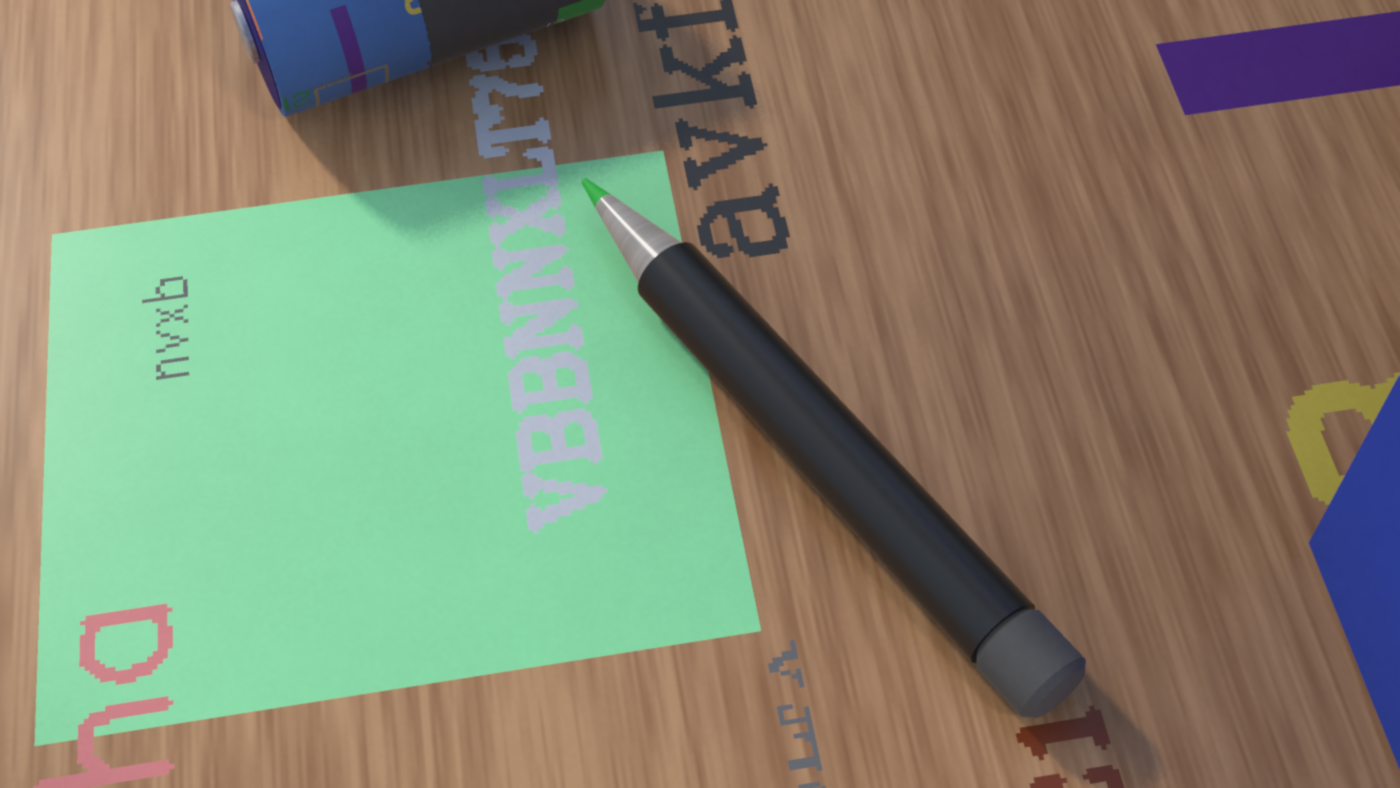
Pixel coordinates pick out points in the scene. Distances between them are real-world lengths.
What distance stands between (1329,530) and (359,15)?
144 mm

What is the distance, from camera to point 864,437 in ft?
0.747

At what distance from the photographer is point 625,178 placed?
263mm

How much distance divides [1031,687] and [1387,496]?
0.045m

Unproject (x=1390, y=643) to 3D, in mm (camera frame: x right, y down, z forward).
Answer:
(78, 28, 209)

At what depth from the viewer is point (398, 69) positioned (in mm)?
264

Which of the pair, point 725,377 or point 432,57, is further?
point 432,57

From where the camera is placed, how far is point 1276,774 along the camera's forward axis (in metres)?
0.213

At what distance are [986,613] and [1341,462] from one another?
0.183ft

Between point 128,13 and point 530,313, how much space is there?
86 millimetres

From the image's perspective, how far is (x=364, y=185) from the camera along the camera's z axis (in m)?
0.263

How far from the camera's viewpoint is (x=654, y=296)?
0.243 m

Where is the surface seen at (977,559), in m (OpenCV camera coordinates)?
(0.033, 0.020, 0.218)

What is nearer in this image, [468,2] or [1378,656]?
[1378,656]

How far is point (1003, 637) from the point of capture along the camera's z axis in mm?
213

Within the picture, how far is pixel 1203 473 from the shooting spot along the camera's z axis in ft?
0.772

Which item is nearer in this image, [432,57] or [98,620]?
[98,620]
